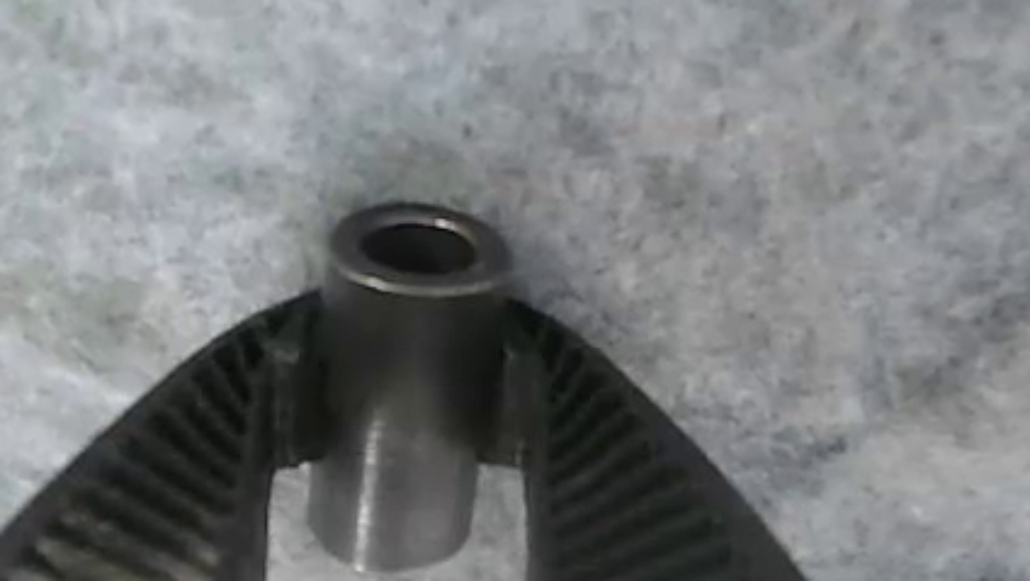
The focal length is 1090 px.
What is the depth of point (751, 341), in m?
0.12
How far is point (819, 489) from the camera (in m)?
0.13
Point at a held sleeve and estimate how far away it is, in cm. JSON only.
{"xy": [404, 409], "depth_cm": 10.5}
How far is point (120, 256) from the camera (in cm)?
11.5
